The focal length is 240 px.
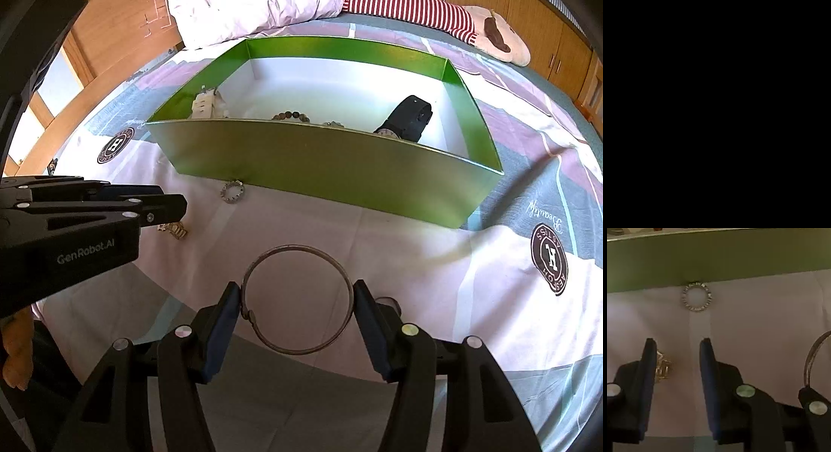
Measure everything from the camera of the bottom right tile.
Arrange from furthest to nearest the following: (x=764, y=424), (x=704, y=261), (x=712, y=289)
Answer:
(x=712, y=289)
(x=704, y=261)
(x=764, y=424)

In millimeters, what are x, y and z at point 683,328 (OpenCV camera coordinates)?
(-25, -8, 169)

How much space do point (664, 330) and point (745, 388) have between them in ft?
0.310

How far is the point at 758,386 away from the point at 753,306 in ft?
0.197

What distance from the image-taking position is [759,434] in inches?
2.71

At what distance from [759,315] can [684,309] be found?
0.057 m

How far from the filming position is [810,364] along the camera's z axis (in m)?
0.155

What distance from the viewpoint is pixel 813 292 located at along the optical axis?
0.642 feet

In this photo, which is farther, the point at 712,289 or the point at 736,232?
the point at 712,289

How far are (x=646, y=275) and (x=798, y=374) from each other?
134 mm

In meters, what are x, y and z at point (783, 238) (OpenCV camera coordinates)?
(0.039, -0.057, 0.129)

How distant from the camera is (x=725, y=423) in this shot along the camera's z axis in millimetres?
77

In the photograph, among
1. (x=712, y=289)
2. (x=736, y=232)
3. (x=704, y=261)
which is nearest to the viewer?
(x=736, y=232)

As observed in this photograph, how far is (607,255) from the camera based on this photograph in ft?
0.362

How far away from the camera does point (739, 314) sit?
0.179 metres

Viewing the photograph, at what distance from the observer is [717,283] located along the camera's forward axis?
0.180 m

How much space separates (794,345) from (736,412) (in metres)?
0.117

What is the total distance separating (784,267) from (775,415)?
0.133 m

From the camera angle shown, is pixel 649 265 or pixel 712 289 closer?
pixel 649 265

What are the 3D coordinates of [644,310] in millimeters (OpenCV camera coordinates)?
(-53, -20, 166)

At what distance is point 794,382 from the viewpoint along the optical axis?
0.179 m

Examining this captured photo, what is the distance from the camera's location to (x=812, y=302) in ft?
0.635

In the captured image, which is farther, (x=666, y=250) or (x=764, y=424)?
(x=666, y=250)
